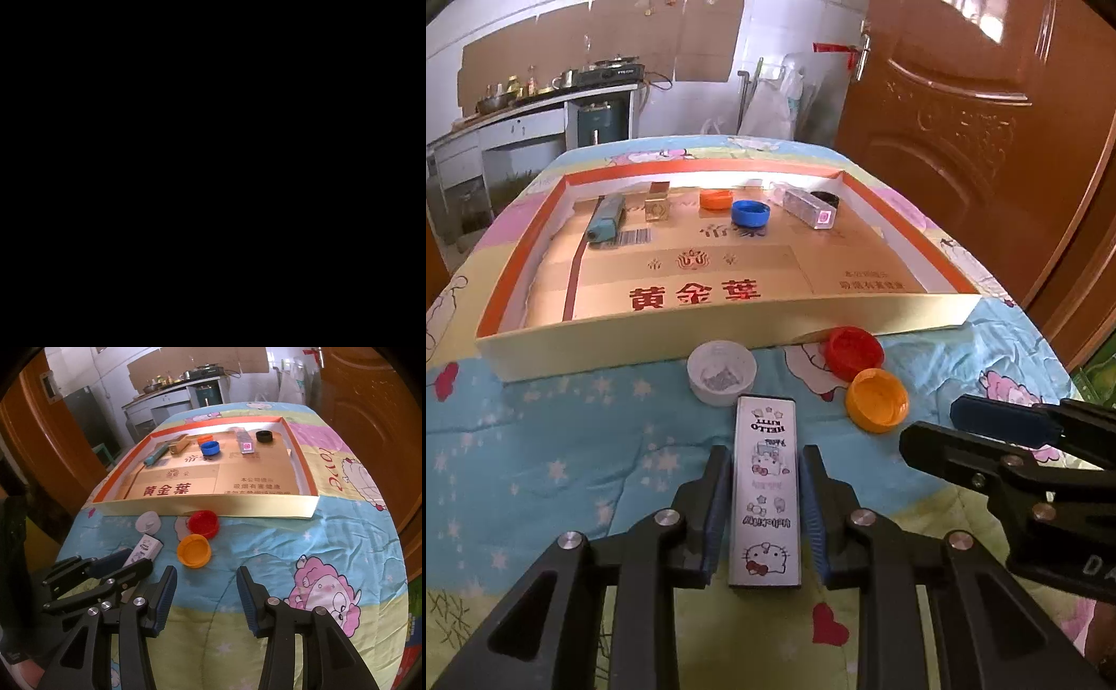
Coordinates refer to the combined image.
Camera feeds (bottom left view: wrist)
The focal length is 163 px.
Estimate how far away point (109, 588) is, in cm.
9.9
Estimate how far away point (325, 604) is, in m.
0.096
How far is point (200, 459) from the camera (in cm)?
23.6
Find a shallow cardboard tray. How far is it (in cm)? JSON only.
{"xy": [211, 505], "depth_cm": 15.9}
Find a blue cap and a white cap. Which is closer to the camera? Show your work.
Blue cap: pixel (210, 448), depth ~ 22.7 cm
White cap: pixel (149, 523), depth ~ 17.8 cm
Comparison: 17.8 < 22.7
Closer to the camera: white cap
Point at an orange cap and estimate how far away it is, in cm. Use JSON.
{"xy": [194, 551], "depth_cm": 14.6}
